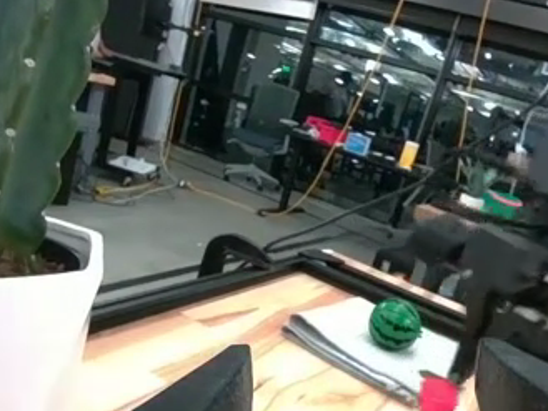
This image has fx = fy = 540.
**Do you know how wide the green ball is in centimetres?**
5.9

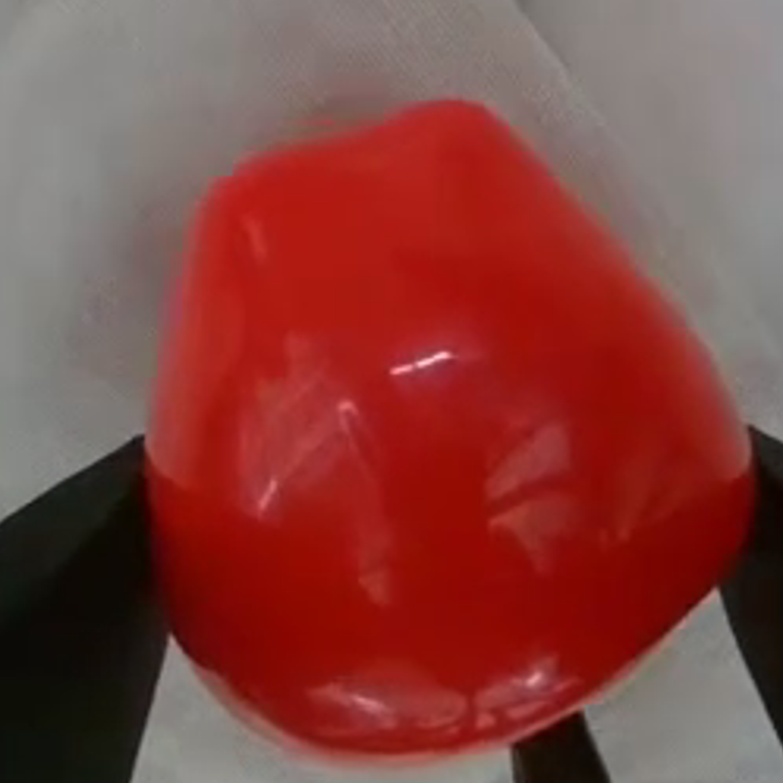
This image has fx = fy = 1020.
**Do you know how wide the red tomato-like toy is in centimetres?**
5.1

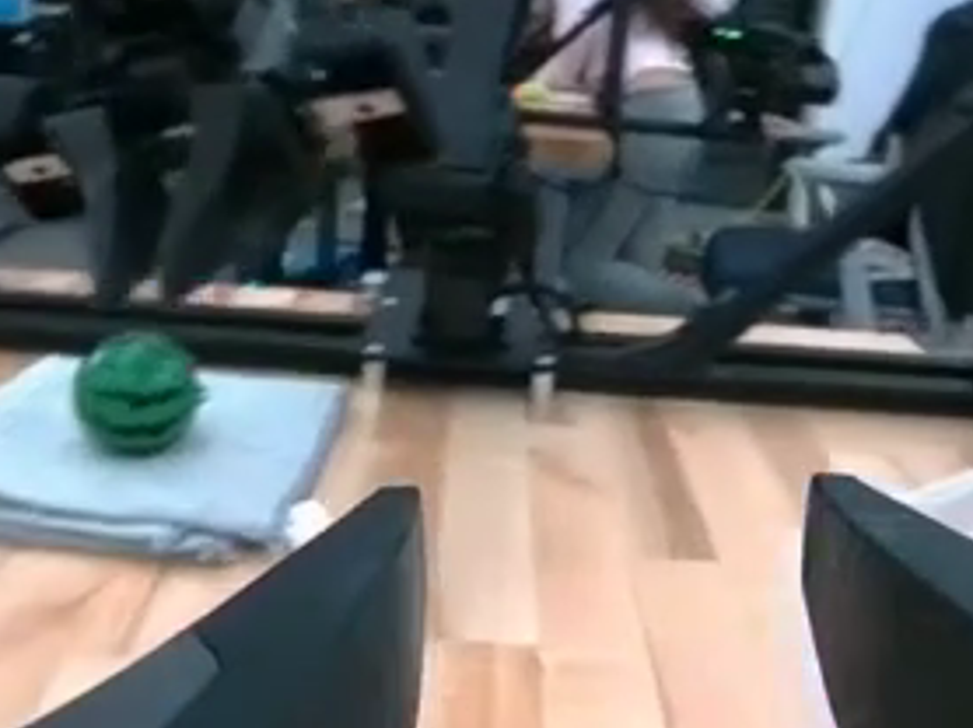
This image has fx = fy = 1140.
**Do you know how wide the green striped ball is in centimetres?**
6.1

